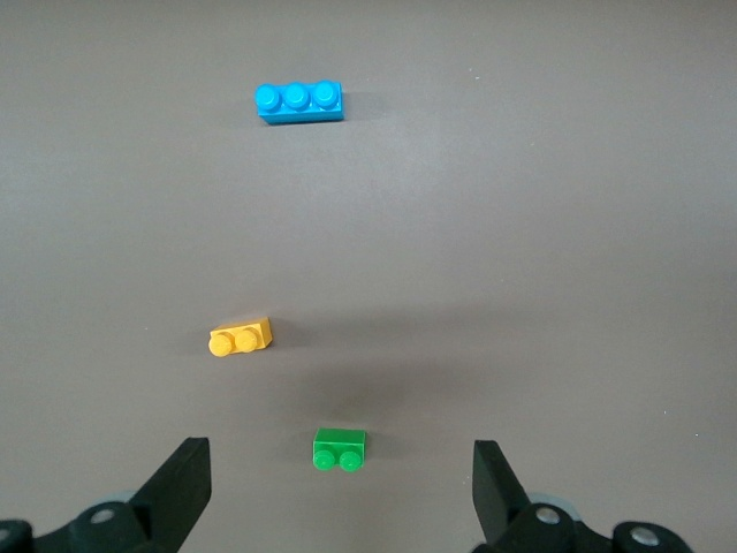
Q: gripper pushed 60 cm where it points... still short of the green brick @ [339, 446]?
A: No
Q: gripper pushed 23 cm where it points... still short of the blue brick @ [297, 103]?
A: Yes
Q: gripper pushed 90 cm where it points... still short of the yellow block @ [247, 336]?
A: No
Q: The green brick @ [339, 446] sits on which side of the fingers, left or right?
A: It's left for the green brick @ [339, 446].
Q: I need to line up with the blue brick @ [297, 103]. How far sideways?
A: Something like 72 mm to the left.
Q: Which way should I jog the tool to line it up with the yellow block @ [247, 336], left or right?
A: Hmm, left.
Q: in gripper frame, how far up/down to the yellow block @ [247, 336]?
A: You'd move 34 mm down.
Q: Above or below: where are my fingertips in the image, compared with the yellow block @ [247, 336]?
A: In the image, the fingertips are below the yellow block @ [247, 336].
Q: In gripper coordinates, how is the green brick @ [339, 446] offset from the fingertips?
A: Go 31 mm to the left, 172 mm down and 367 mm forward.
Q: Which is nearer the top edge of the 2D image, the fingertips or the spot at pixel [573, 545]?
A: The fingertips are closer to the top edge than the spot at pixel [573, 545].
